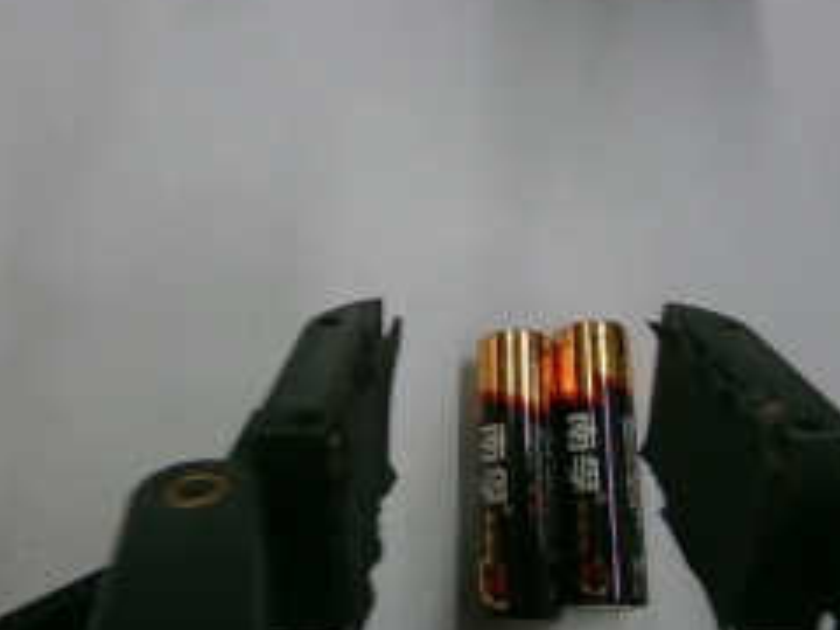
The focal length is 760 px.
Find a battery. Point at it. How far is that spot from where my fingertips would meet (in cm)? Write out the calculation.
Where the fingertips would meet: at (515, 390), depth ≈ 11.4 cm
Battery: at (603, 544), depth ≈ 12.6 cm
Ahead = object depth - fingertip depth = 12.6 - 11.4 = 1.2 cm
Right of the fingertips ≈ 1.6 cm
Down from the fingertips ≈ 2.6 cm
Total distance = √(ahead² + right² + down²) = √(1.2² + 1.6² + 2.6²) = 3.3 cm
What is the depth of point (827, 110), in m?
0.179
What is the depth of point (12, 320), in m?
0.145
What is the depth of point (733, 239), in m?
0.164
